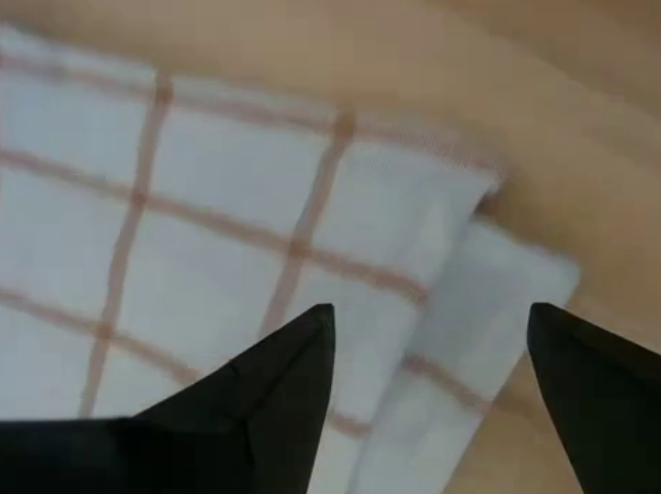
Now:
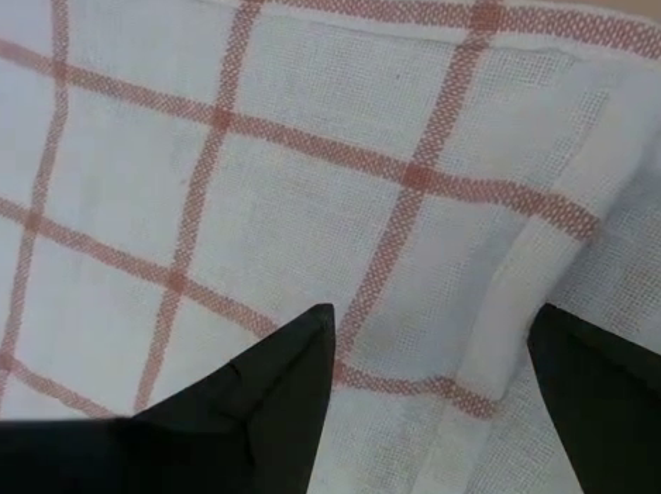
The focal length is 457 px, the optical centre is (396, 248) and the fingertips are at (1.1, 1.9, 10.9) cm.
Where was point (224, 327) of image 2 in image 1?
[150, 371]
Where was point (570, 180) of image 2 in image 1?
[410, 257]
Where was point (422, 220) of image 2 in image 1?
[302, 284]
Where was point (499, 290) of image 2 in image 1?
[366, 340]
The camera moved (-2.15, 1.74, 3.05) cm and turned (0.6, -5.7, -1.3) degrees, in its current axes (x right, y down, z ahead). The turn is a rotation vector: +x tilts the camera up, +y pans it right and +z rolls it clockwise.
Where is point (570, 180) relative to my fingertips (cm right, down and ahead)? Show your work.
Same point in image 1: (410, 257)
Lens distortion: small
Corrected for the turn = (410, 257) rotated by (-0.6, 5.7, 1.3) degrees = (456, 263)
Disparity in x = 456 - 570 = -114 px
Pixels from centre = 456 - 396 = 60 px
Depth = (focal length * move right - pixels from centre * move ahead) / disparity = (457 * (-2.15) - 60 * 3.05) / (-114) = (-982.55 - 183) / (-114) = -1165.55 / (-114) = 10.2 cm
Right of the camera = (x - centre x) * depth / focal length = (570 - 396) * 10.2 / 457 = 3.9 cm
Down from the camera = (y - centre y) * depth / focal length = (180 - 248) * 10.2 / 457 = -1.5 cm
Offset = (right, down, depth) - fingertips = (3.9, -1.5, 10.2) - (1.1, 1.9, 10.9) = (2.8, -3.4, -0.7) cm
Between the fingers? no
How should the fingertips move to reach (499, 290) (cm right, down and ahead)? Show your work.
Same point in image 1: (366, 340)
Lens distortion: small
Corrected for the turn = (366, 340) rotated by (-0.6, 5.7, 1.3) degrees = (409, 345)
Disparity in x = 409 - 499 = -90 px
Pixels from centre = 409 - 396 = 13 px
Depth = (focal length * move right - pixels from centre * move ahead) / disparity = (457 * (-2.15) - 13 * 3.05) / (-90) = (-982.55 - 39.65) / (-90) = -1022.2 / (-90) = 11.4 cm
Right of the camera = (x - centre x) * depth / focal length = (499 - 396) * 11.4 / 457 = 2.6 cm
Down from the camera = (y - centre y) * depth / focal length = (290 - 248) * 11.4 / 457 = 1.0 cm
Offset = (right, down, depth) - fingertips = (2.6, 1.0, 11.4) - (1.1, 1.9, 10.9) = (1.5, -0.9, 0.5) cm
Between the fingers? maybe
